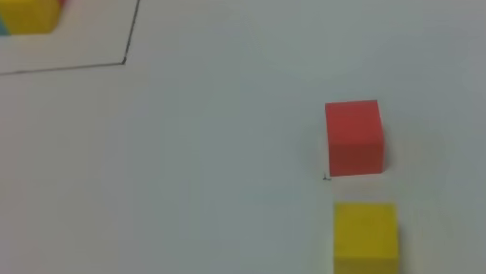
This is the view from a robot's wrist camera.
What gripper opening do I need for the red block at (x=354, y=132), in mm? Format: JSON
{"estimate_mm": 39}
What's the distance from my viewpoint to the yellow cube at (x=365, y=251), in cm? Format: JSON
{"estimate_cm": 35.6}
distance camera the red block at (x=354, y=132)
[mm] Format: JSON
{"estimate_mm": 414}
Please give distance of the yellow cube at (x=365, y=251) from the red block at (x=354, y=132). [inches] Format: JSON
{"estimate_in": 3.8}
